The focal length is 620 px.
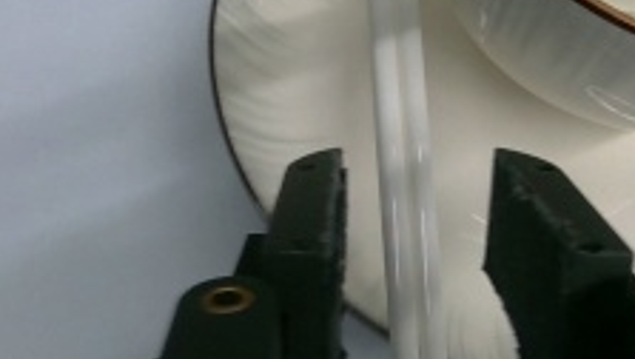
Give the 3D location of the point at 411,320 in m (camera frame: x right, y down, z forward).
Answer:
(0.015, 0.022, 0.097)

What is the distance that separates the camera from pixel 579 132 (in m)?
0.17

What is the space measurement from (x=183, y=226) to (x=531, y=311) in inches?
4.07

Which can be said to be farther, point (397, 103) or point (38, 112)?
point (38, 112)

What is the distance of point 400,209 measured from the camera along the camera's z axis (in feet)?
0.34

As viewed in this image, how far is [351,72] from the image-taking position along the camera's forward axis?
17.4 centimetres

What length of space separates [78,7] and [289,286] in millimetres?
145

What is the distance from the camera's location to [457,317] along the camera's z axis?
138 mm

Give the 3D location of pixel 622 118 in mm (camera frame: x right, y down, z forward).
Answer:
(67, -13, 131)

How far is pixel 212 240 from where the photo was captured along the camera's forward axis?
0.533 feet

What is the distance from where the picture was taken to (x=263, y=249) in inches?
3.03

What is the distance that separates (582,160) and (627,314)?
4.16 inches

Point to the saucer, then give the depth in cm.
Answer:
(303, 35), 17.3 cm

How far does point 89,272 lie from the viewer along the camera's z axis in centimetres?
15.9

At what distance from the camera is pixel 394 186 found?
104 millimetres

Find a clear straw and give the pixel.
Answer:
(400, 192)

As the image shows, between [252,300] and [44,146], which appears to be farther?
[44,146]

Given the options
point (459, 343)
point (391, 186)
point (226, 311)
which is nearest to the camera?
point (226, 311)
